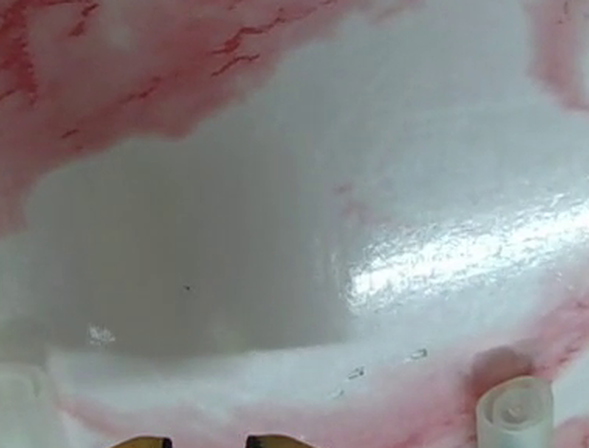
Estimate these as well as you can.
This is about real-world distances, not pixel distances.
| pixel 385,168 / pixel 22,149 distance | 0.054 m |
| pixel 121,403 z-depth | 0.114 m |
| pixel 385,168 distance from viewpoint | 0.097 m |
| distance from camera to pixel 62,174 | 0.093 m |
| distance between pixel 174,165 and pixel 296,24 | 0.027 m |
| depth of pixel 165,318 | 0.106 m |
